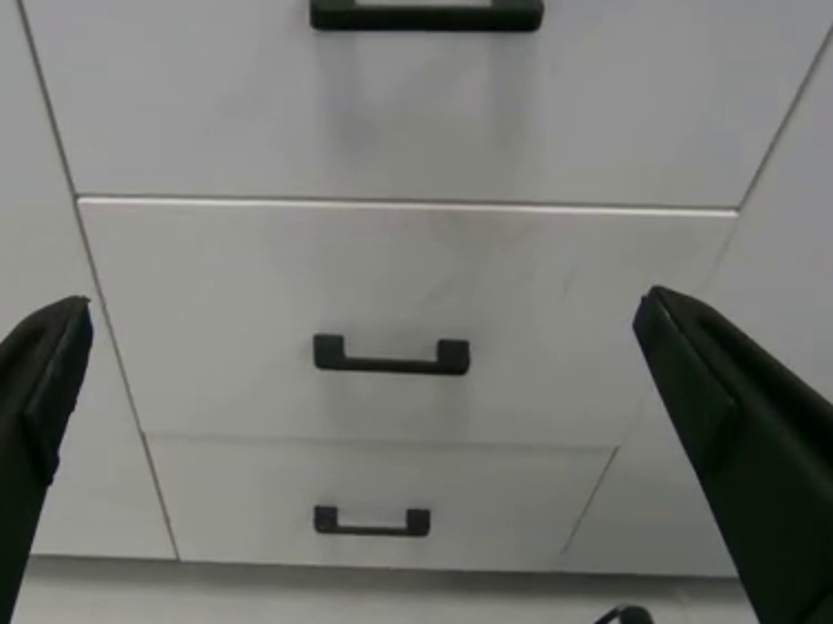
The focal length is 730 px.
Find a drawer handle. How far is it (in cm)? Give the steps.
Position in the image: (512, 16)
Endpoints: (309, 9), (543, 11)
Size in pixels = √((543 - 309)² + (11 - 9)²) = 234 px
True size ≈ 10.0 cm
Depth = focal length · true size / size in pixels = 730 · 10.0 / 234 = 31.2 cm
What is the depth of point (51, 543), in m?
0.643
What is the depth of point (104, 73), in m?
0.346
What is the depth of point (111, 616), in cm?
73.2
